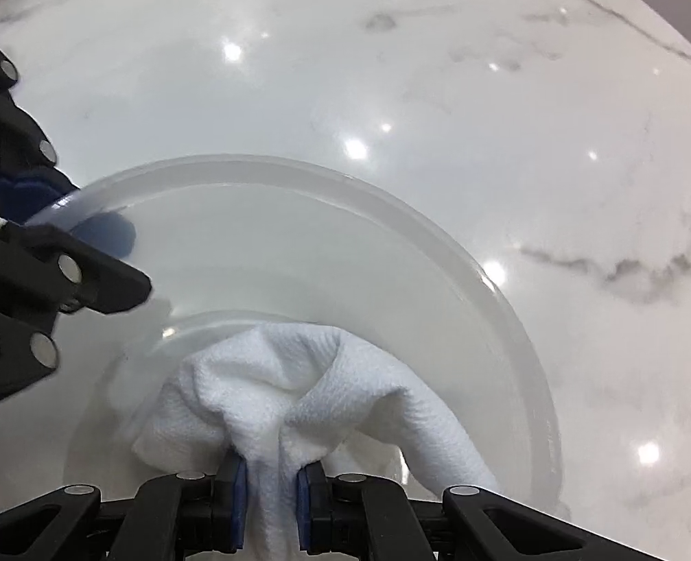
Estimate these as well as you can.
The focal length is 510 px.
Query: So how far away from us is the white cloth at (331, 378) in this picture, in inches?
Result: Its depth is about 4.7 inches.
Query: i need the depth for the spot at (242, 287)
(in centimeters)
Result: It's roughly 20.2 centimeters from the lens.
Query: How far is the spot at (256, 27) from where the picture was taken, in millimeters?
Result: 266 millimeters.
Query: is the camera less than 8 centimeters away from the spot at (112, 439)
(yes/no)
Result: No.
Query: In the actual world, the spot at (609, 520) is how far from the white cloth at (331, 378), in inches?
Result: Roughly 6.6 inches in a straight line.
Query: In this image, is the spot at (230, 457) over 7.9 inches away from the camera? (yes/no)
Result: No.
